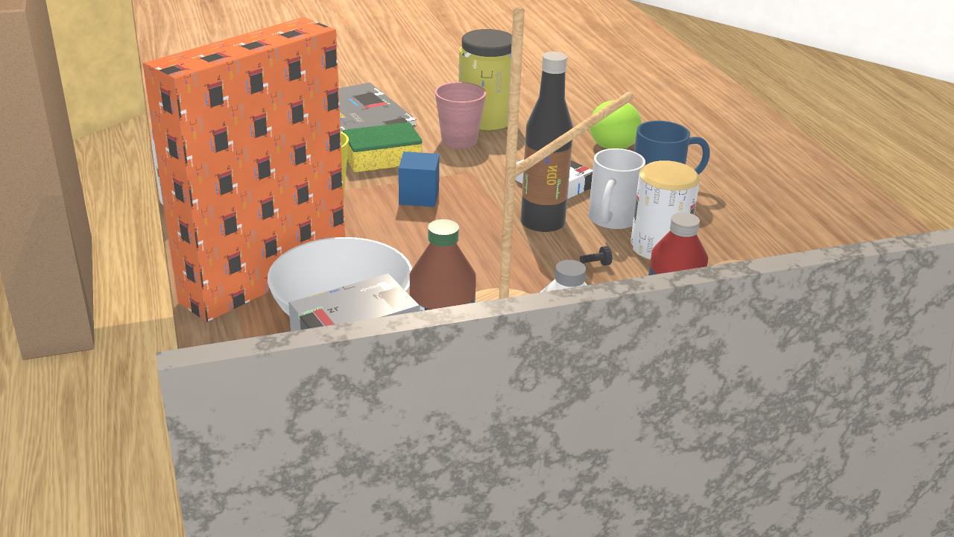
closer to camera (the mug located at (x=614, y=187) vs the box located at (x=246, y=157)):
The box.
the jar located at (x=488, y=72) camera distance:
1.58 metres.
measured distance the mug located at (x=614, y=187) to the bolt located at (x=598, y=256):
0.11 metres.
